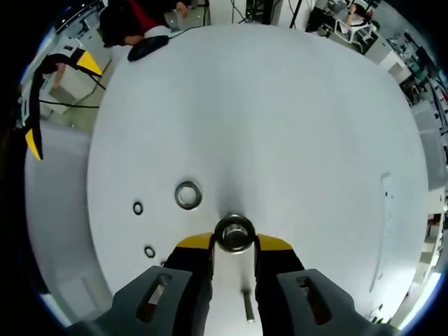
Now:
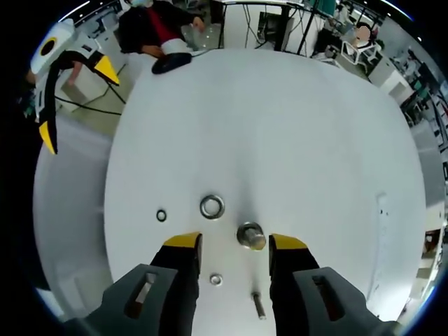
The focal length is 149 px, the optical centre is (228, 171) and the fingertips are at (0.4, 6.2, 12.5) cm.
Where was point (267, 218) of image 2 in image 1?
[255, 208]
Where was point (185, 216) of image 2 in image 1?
[161, 207]
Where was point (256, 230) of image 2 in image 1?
[239, 226]
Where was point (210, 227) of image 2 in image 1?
[187, 219]
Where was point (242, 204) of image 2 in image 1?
[225, 194]
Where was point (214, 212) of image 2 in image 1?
[190, 201]
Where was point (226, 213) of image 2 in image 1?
[204, 201]
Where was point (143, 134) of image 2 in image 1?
[118, 124]
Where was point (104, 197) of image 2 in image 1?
[87, 194]
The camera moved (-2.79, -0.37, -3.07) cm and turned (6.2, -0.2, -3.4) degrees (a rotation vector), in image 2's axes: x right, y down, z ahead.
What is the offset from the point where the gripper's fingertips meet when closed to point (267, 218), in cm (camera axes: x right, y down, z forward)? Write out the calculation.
Same point in image 1: (255, 208)
Lens distortion: too large to triangulate
Estimated depth ≈ 20.1 cm
Right of the camera ≈ 5.5 cm
Down from the camera ≈ 6.8 cm
Offset = (right, down, depth) - fingertips = (5.5, 6.8, 20.1) - (0.4, 6.2, 12.5) = (5.1, 0.6, 7.6) cm
Between the fingers? no
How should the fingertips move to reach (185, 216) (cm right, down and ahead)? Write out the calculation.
Same point in image 1: (161, 207)
Lens distortion: too large to triangulate
Estimated depth ≈ 20.3 cm
Right of the camera ≈ -6.3 cm
Down from the camera ≈ 6.6 cm
Offset = (right, down, depth) - fingertips = (-6.3, 6.6, 20.3) - (0.4, 6.2, 12.5) = (-6.7, 0.4, 7.8) cm
Between the fingers? no
